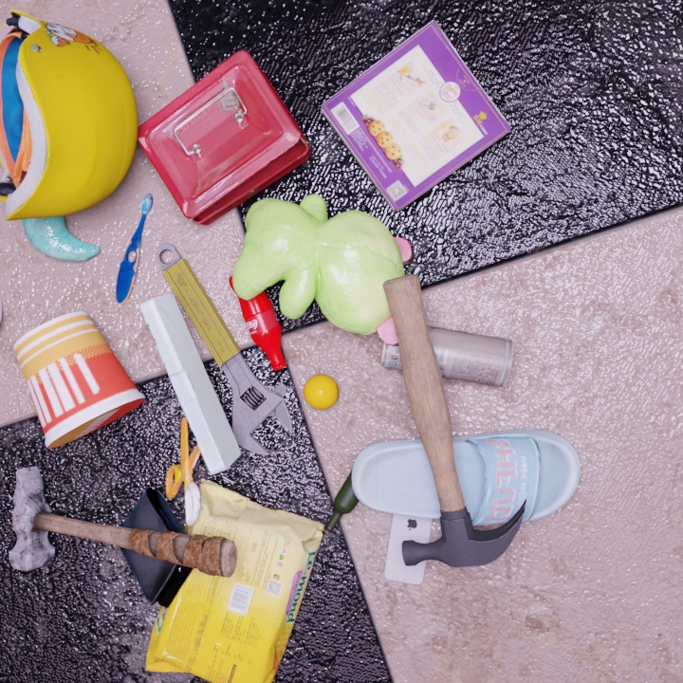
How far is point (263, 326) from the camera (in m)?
0.975
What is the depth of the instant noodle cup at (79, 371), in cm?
100.2
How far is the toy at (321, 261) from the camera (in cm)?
93.3
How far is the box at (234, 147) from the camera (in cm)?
95.9
